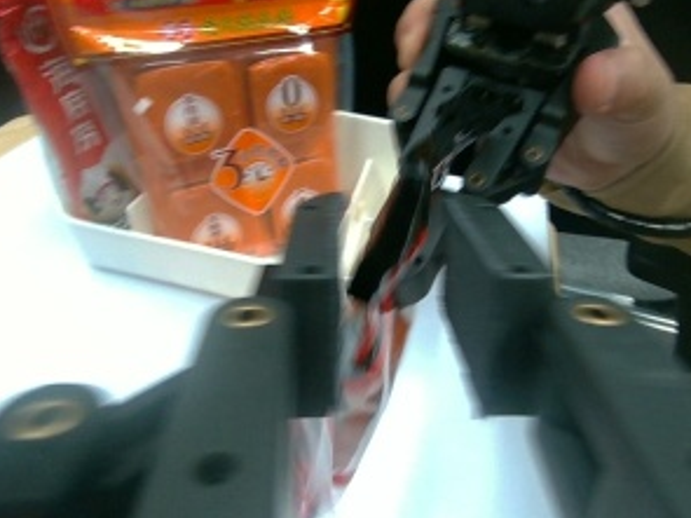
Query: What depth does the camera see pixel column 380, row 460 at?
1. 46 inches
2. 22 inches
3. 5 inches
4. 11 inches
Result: 4. 11 inches
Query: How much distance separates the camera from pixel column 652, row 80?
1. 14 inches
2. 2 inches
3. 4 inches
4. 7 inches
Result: 4. 7 inches
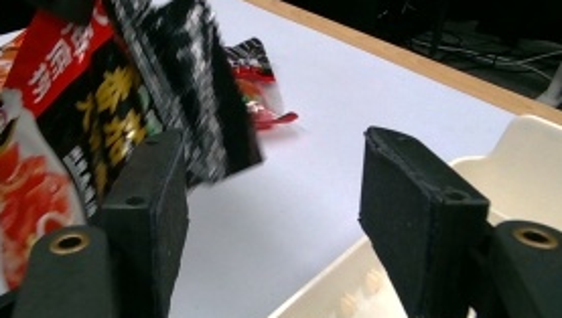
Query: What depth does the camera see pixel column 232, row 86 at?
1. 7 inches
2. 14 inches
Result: 1. 7 inches
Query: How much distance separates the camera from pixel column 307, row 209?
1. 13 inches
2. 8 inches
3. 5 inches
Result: 1. 13 inches
